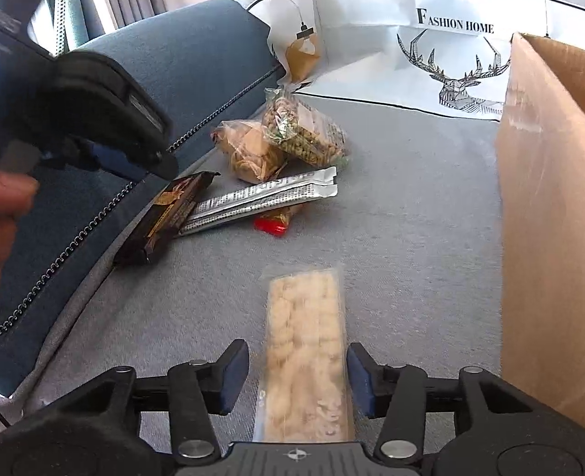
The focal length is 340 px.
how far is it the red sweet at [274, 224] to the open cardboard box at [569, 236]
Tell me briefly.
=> Around 20.0 cm, point to point.
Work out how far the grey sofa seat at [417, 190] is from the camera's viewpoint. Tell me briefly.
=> Roughly 27.8 cm from the viewpoint.
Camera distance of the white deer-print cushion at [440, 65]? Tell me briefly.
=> It's roughly 47.0 cm from the lens.
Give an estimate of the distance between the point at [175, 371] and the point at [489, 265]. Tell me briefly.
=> Close to 21.2 cm.
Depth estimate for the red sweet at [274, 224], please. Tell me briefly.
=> Approximately 26.0 cm.
